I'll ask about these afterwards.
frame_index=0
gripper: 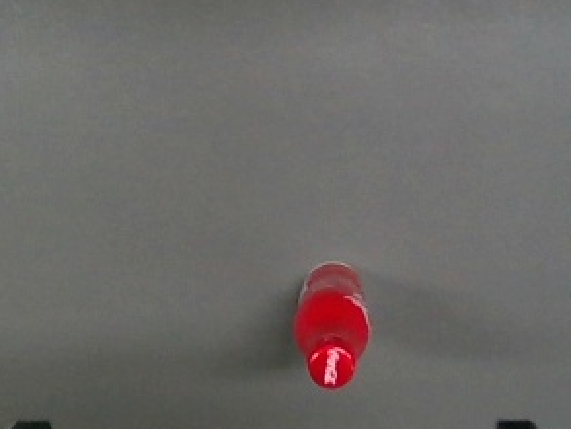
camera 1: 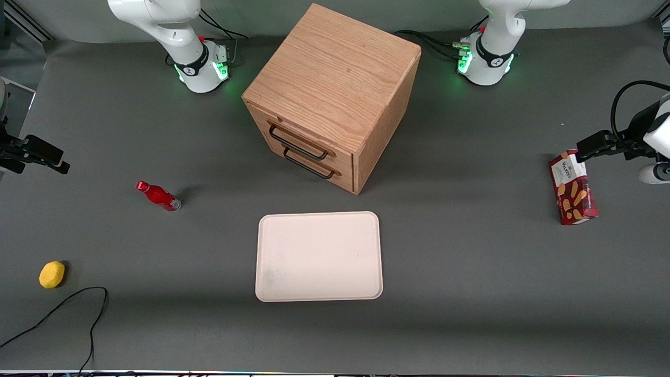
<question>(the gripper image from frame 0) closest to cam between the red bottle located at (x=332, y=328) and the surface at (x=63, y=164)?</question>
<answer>the red bottle located at (x=332, y=328)</answer>
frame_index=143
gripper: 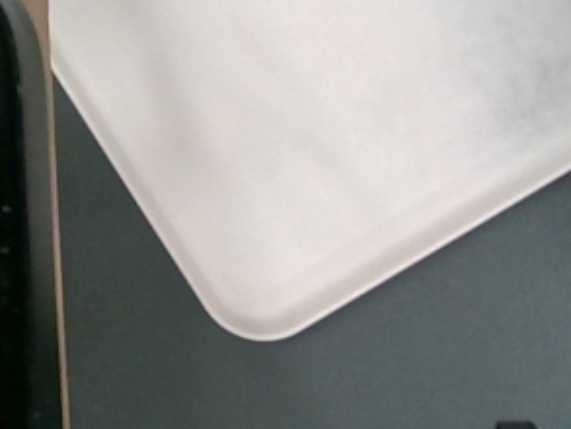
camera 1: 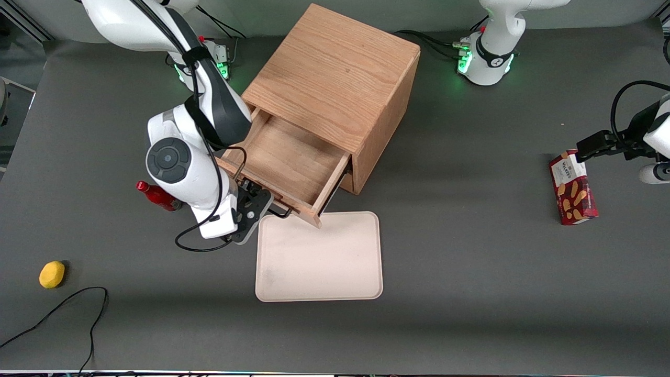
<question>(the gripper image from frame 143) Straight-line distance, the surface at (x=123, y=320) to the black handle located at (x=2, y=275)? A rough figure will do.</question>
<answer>29 centimeters</answer>
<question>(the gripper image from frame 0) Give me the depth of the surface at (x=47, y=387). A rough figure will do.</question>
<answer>65 centimeters</answer>
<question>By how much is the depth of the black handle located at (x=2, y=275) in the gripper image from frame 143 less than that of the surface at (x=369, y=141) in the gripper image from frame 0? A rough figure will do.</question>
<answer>49 centimeters</answer>
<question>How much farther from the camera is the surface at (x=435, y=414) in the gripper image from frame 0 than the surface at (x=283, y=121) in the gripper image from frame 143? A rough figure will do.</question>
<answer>26 centimeters</answer>
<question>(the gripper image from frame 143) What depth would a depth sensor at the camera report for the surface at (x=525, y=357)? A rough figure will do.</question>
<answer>39 centimeters</answer>
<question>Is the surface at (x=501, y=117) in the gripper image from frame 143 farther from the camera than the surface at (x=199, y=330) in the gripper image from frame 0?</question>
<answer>no</answer>
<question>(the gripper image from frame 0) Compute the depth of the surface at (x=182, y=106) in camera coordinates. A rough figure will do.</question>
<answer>61 centimeters</answer>
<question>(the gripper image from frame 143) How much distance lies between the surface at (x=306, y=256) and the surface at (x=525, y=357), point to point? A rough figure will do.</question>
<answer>13 centimeters</answer>
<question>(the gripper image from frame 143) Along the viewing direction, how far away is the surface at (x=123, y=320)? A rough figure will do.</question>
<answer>40 centimeters</answer>
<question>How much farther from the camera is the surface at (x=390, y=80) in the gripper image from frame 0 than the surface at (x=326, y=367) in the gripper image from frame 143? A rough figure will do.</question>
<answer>20 centimeters</answer>
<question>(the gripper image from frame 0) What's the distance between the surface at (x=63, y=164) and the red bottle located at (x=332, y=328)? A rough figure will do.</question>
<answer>29 centimeters</answer>
